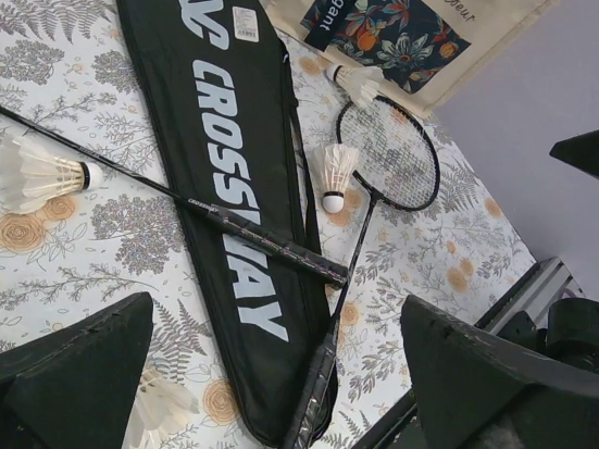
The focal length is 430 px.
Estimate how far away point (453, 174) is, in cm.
74.7
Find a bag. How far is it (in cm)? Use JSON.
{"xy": [431, 36], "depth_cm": 63.8}
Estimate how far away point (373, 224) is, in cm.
59.1
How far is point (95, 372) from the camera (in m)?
0.10
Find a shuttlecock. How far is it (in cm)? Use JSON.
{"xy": [32, 175], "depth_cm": 34.4}
